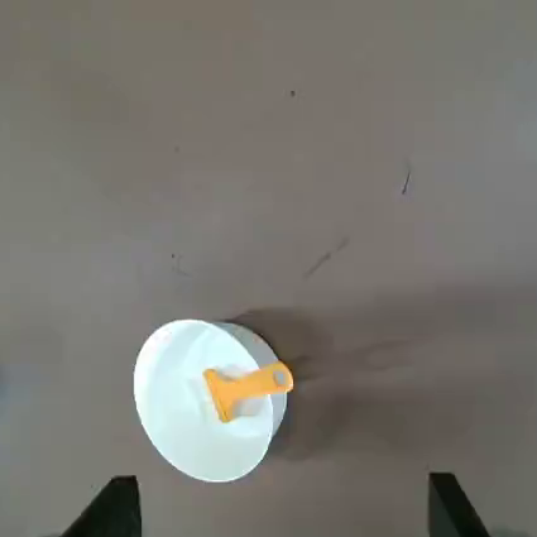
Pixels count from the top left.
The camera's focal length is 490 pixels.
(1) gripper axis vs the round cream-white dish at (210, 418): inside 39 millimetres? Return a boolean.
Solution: False
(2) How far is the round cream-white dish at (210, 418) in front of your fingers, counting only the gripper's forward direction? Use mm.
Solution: Moving straight along its axis, the tool tip reaches the level of the round cream-white dish at (210, 418) after 228 millimetres.
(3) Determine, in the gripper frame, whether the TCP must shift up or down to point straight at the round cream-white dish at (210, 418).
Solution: For pointing at the round cream-white dish at (210, 418), the required vertical shift in the gripper's frame is down.
